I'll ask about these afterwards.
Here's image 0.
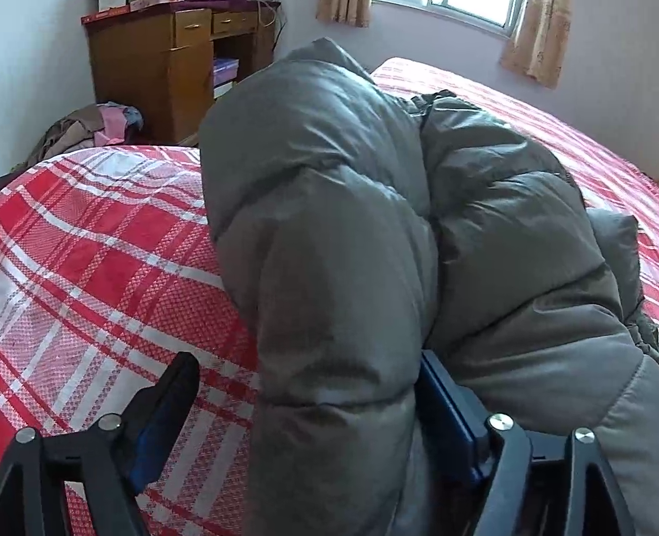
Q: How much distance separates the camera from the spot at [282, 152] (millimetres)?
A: About 95 mm.
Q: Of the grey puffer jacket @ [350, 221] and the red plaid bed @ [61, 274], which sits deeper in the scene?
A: The red plaid bed.
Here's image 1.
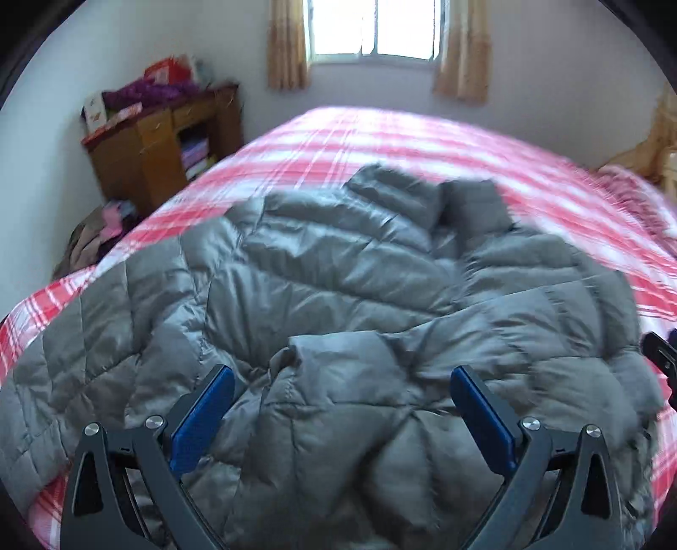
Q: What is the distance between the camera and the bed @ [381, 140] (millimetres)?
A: About 551 mm.
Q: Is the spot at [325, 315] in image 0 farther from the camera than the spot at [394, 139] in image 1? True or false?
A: False.
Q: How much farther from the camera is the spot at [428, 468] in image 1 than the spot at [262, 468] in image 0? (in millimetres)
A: 31 mm.
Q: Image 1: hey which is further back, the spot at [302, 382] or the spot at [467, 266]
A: The spot at [467, 266].
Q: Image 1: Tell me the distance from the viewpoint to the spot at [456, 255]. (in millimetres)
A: About 232 mm.
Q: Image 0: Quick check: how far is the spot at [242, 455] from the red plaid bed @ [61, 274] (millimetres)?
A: About 153 mm.
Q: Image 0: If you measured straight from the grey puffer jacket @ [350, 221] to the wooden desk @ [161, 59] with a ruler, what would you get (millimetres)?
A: About 1408 mm.
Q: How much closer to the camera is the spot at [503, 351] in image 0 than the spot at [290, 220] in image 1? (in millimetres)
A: 118 mm.
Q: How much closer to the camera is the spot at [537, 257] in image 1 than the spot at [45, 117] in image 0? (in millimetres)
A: 684 mm.
